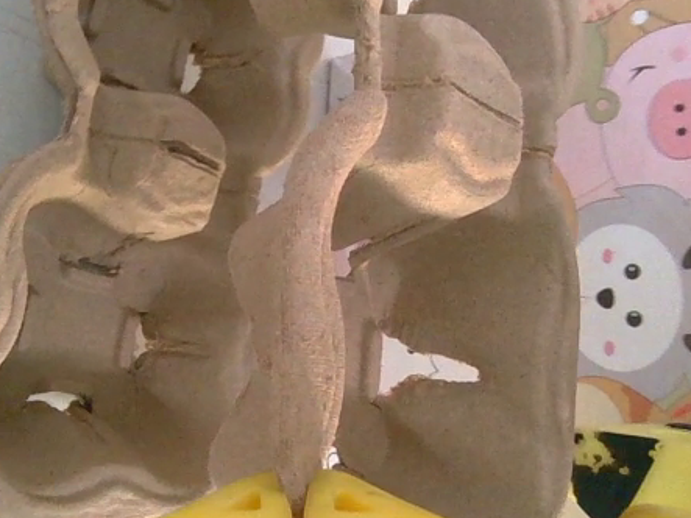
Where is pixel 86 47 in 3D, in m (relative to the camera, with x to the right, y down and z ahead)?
(-0.069, -0.056, 0.158)

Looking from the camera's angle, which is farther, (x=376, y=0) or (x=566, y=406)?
(x=566, y=406)

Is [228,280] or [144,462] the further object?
[228,280]

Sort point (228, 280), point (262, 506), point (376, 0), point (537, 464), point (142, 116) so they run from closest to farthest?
1. point (262, 506)
2. point (376, 0)
3. point (537, 464)
4. point (142, 116)
5. point (228, 280)

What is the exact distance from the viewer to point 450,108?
0.114 meters

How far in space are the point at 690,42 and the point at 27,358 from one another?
23.9 cm

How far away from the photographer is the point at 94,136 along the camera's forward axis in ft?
0.535

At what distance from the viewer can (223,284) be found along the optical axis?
0.206 metres

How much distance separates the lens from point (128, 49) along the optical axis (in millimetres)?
215

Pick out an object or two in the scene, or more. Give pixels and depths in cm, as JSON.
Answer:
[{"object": "brown cup tray", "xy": [117, 303], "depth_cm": 20.6}]

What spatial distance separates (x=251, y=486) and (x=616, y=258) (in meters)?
0.178

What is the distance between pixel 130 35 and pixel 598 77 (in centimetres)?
17.0

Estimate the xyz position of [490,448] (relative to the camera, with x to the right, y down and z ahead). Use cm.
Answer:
(3.5, 4.6, 14.9)

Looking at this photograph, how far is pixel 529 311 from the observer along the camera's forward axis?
0.494ft

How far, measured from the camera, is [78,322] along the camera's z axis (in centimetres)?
19.4

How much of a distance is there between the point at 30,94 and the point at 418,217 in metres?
0.139

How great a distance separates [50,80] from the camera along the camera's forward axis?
0.198 metres

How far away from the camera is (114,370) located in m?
0.204
